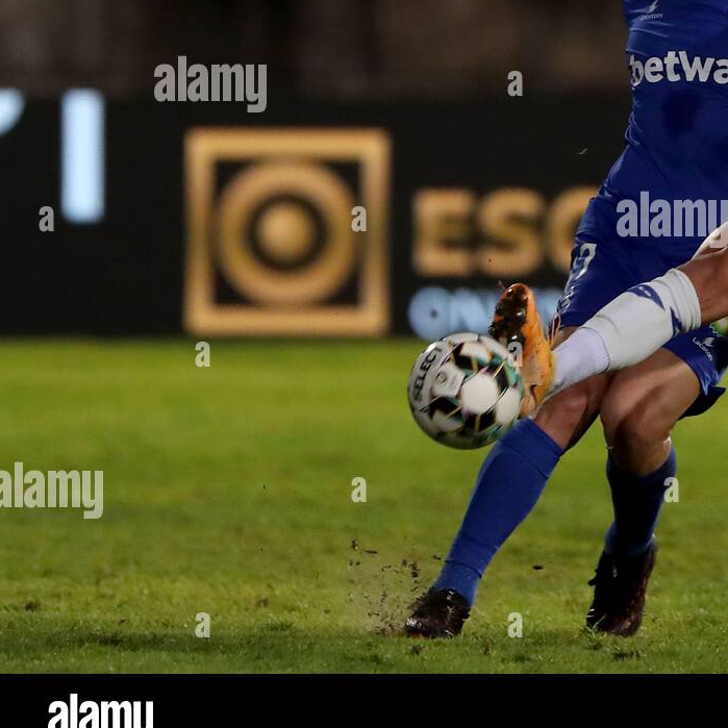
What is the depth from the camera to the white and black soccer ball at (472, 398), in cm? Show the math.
Edge pixels: (407, 391), (525, 391)
Real span across the view ≈ 23.5 cm
Span in the image = 525 - 407 = 118 px
Focal length ≈ 4020 px
Depth = focal length × real span / span in the image = 4020 × 23.5 / 118 = 800.6 cm
